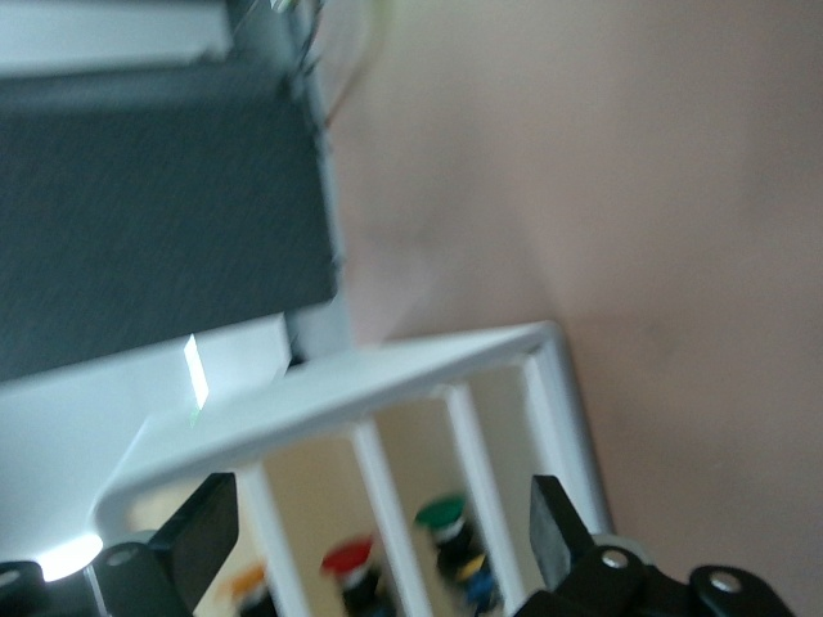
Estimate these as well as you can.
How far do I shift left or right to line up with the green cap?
Should be 28 millimetres right.

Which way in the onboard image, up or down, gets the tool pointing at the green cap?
Down.

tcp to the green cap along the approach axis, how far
179 millimetres.

